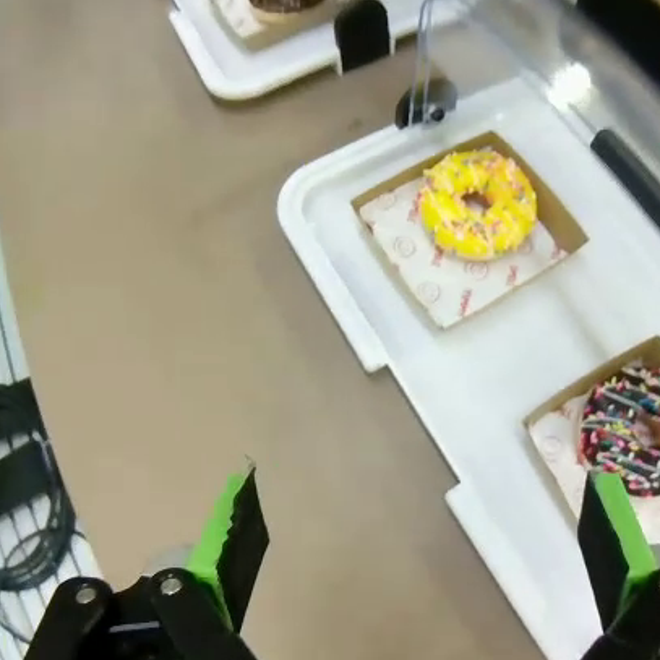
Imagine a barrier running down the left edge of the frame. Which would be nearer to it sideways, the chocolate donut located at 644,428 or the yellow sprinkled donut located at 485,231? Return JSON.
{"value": "the yellow sprinkled donut"}
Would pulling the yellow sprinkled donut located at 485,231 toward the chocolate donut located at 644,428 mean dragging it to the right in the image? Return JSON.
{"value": "yes"}
